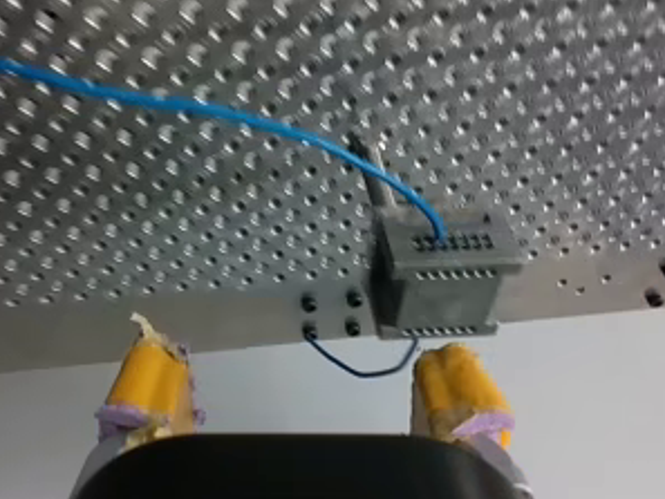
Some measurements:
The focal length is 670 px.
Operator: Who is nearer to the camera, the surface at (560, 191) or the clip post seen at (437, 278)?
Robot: The clip post seen at (437, 278).
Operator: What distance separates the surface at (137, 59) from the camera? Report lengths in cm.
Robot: 30.0 cm.
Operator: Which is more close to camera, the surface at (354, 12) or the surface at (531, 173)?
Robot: The surface at (354, 12).
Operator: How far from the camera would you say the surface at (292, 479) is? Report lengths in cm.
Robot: 7.8 cm.
